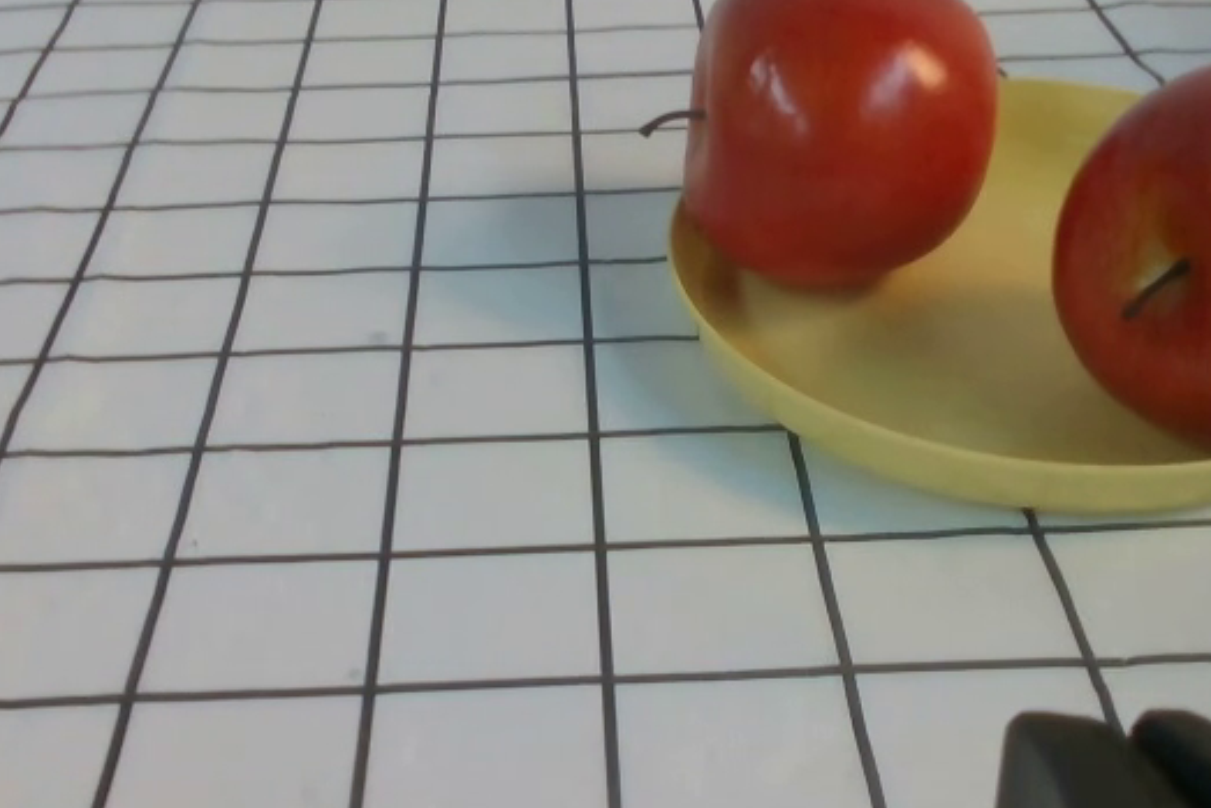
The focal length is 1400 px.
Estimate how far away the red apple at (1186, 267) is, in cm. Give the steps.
Real span ≈ 7.7 cm
Endpoints: (1186, 75), (1186, 438)
Apparent span = 438 - 75 = 363 px
Distance from the camera = focal length · real span / apparent span = 1400 · 7.7 / 363 = 29.7 cm
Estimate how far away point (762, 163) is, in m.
0.338
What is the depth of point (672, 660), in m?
0.287
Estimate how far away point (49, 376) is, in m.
0.367
